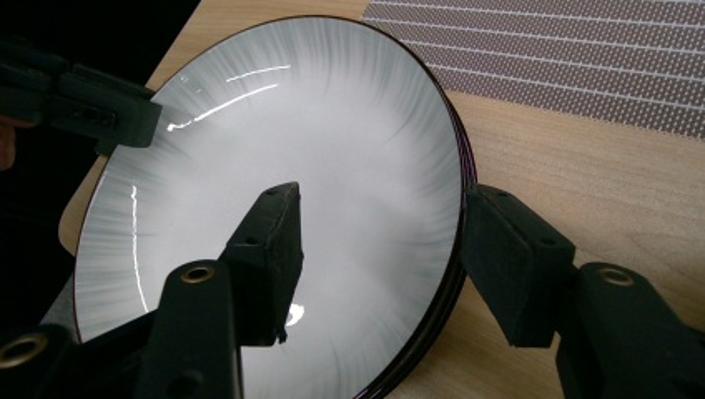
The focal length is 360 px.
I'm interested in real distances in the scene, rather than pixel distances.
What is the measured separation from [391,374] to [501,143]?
11.4 centimetres

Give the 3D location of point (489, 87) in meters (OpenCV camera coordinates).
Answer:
(0.067, -0.054, 0.173)

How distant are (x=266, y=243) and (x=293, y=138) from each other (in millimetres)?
124

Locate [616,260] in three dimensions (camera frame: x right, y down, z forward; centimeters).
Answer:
(9.6, 2.2, 13.0)

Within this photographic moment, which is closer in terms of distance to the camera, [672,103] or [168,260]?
[672,103]

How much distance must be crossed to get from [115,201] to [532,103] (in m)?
0.208

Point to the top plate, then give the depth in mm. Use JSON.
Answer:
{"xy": [290, 100], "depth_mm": 190}

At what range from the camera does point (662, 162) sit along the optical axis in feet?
0.445

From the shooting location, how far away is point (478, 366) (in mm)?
135

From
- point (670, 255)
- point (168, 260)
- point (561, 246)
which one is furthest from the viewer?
point (168, 260)

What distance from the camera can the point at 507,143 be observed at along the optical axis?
0.526 ft

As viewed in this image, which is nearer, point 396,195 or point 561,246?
point 561,246

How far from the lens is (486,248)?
87mm

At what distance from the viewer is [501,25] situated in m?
0.182

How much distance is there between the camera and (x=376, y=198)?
0.531 feet

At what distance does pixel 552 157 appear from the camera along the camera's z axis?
15.1 centimetres

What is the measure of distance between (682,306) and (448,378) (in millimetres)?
82

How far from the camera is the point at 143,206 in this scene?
18.8cm
